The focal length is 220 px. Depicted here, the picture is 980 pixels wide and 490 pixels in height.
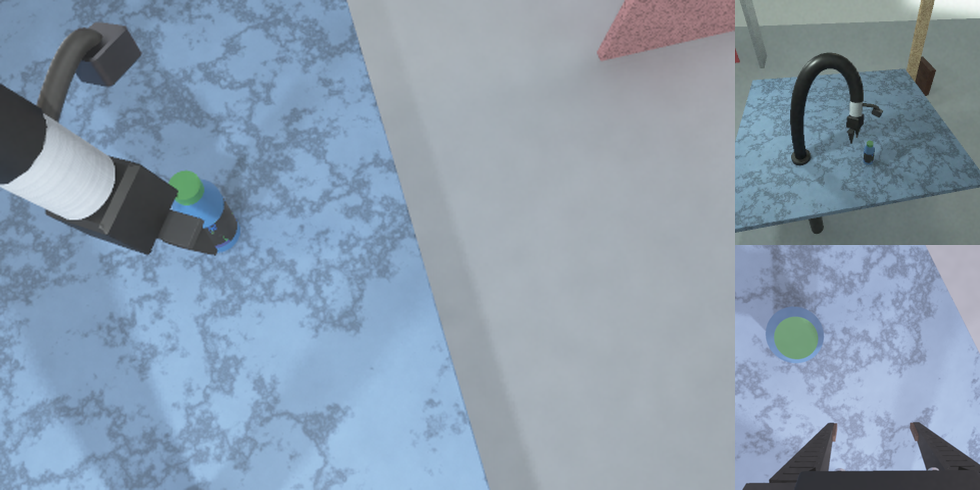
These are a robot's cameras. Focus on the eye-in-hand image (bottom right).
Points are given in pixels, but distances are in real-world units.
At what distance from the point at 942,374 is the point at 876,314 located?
0.475 ft

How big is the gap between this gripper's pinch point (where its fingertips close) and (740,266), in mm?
229

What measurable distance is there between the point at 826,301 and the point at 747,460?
23.0 cm

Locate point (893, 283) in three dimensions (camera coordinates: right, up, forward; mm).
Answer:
(50, 114, 299)

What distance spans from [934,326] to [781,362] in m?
0.22

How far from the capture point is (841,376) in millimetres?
303

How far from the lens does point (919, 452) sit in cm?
36.6

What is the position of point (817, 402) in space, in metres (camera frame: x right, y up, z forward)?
(-0.055, -0.048, 0.300)

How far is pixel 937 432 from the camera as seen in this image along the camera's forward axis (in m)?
0.37

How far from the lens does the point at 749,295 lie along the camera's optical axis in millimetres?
254

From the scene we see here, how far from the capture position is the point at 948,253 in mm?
1199

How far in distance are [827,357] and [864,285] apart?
0.11m

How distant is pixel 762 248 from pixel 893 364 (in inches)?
8.63

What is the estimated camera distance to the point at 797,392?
0.29m

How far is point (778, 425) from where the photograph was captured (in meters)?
0.29

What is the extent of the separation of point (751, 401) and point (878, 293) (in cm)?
21.7

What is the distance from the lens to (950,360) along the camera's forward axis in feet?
1.14

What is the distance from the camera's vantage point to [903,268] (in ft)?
0.98

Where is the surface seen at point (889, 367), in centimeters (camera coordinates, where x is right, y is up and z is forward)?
(4.7, 0.0, 32.1)
